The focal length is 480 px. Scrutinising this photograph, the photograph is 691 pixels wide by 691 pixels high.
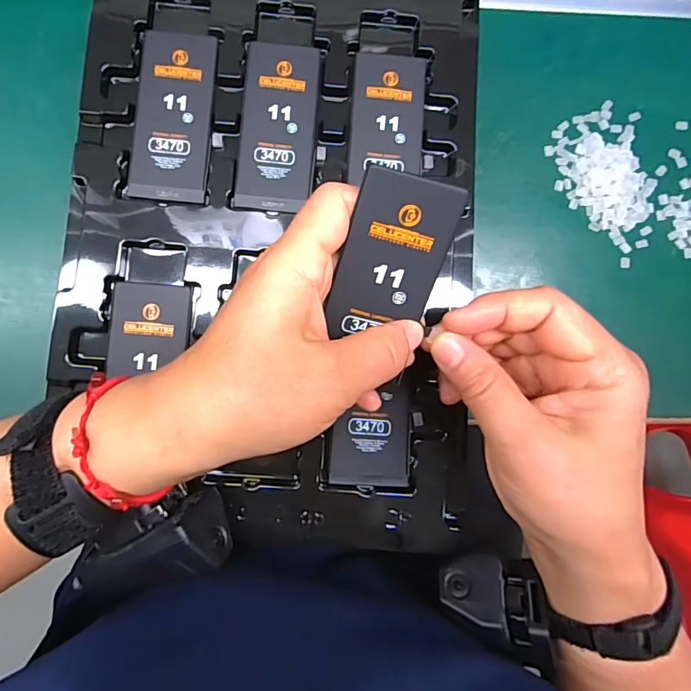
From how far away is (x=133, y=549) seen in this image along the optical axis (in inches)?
8.66

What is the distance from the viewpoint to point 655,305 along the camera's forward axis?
361 mm

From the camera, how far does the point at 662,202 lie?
34.9cm

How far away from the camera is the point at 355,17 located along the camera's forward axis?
0.259 m

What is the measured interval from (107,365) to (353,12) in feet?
0.814

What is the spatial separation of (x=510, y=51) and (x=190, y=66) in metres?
0.228

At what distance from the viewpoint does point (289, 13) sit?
255 mm

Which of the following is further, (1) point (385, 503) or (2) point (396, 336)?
(1) point (385, 503)

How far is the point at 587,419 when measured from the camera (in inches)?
7.90

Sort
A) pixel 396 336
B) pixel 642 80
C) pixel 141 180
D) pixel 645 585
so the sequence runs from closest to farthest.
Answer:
pixel 396 336 < pixel 645 585 < pixel 141 180 < pixel 642 80

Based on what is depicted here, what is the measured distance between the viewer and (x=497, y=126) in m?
0.329

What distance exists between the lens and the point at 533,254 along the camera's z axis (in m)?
0.339

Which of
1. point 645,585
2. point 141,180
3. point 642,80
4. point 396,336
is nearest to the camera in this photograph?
point 396,336

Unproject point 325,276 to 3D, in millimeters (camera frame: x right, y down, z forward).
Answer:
(-9, -29, 187)

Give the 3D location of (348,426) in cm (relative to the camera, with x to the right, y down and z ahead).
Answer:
(0.1, 4.2, 27.1)

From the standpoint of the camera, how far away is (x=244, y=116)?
0.256 meters

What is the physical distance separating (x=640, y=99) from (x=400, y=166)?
212 millimetres

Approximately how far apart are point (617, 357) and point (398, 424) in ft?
0.379

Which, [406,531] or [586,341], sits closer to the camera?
[586,341]

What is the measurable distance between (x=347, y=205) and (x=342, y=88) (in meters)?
0.118

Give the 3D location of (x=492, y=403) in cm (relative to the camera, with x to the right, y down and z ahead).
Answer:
(5.9, 2.1, 20.3)

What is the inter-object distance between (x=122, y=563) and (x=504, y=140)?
0.342 m
